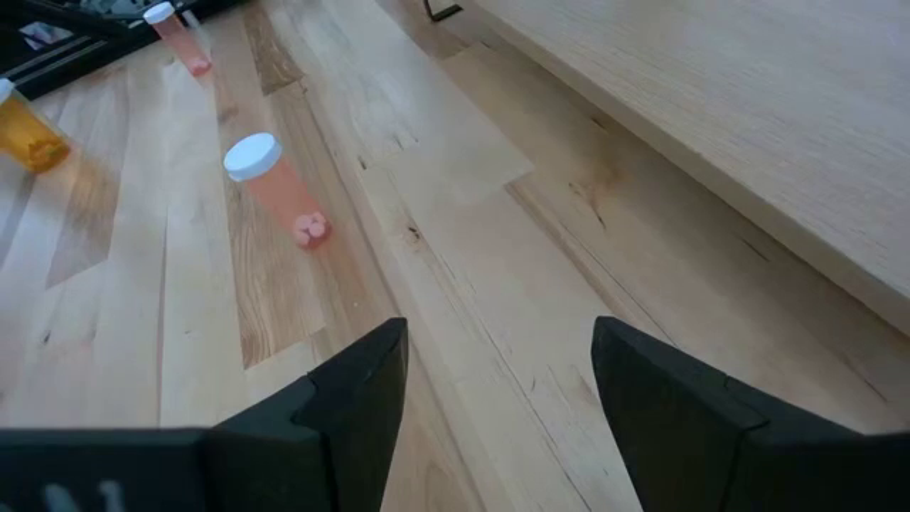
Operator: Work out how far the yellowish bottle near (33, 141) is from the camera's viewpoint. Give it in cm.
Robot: 41.4
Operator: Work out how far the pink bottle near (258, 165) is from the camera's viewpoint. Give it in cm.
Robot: 21.5
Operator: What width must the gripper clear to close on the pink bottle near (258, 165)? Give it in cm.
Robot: 2.4
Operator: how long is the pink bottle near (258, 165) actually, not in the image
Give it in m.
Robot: 0.067
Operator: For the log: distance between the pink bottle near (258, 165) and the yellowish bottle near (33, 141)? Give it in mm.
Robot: 359
